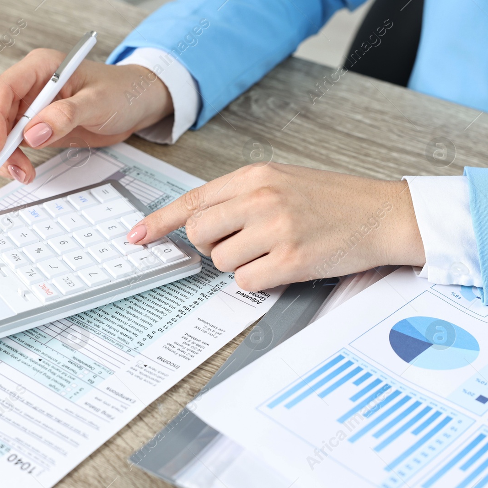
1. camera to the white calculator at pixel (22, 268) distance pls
451 millimetres
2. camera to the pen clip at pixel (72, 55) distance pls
531 millimetres
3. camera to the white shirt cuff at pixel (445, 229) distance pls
474 millimetres
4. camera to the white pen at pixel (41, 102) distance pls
527 millimetres
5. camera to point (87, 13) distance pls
717 millimetres
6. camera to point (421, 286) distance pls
471 millimetres
